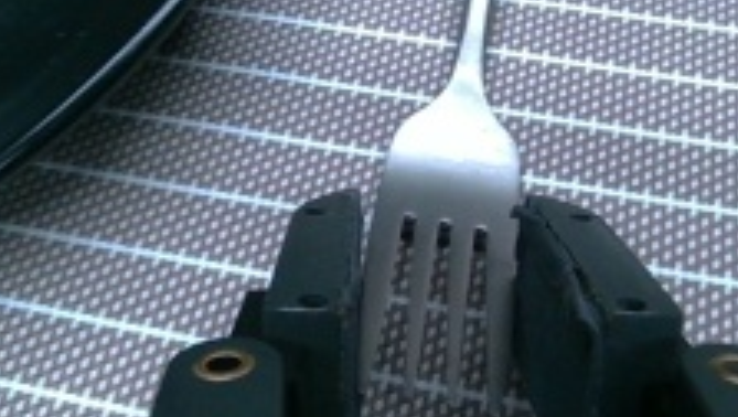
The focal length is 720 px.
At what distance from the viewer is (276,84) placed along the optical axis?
0.134m

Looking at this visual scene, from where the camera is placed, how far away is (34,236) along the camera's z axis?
0.404 ft

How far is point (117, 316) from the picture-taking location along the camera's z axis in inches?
4.60

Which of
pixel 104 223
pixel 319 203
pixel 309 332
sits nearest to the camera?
pixel 309 332

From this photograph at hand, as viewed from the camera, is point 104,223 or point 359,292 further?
point 104,223

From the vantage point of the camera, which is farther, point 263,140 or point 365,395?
point 263,140

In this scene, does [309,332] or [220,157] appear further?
[220,157]

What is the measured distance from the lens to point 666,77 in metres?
0.131

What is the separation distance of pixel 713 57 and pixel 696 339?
54 mm

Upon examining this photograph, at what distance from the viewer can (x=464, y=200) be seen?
10.2 centimetres

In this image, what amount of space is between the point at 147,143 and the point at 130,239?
0.018 metres

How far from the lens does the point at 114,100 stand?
0.439 feet

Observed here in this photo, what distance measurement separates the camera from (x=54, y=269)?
12.1cm

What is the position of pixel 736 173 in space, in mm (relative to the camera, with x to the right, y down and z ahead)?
(63, -6, 122)

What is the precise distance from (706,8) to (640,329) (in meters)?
0.092

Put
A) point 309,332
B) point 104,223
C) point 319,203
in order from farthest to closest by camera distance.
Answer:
point 104,223 > point 319,203 > point 309,332

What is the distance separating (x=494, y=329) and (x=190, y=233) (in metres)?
0.055

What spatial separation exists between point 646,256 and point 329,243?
6.0 centimetres

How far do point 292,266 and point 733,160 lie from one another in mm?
85

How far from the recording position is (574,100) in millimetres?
129

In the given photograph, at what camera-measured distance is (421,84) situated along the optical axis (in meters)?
0.132

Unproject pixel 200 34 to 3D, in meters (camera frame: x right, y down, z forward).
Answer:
(-0.032, -0.033, 0.139)

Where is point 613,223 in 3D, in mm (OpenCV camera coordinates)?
(41, 3, 120)
